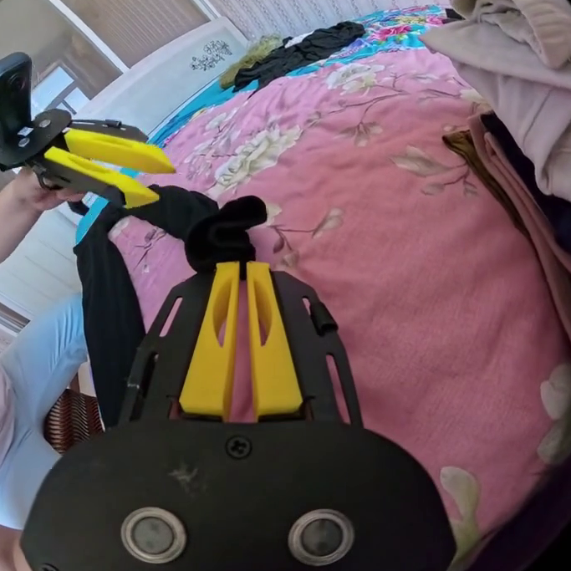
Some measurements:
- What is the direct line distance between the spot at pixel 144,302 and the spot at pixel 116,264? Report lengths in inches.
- 6.8 inches
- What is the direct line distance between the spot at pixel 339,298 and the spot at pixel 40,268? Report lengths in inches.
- 71.8 inches
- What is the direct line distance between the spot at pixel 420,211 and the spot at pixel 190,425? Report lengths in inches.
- 7.5 inches
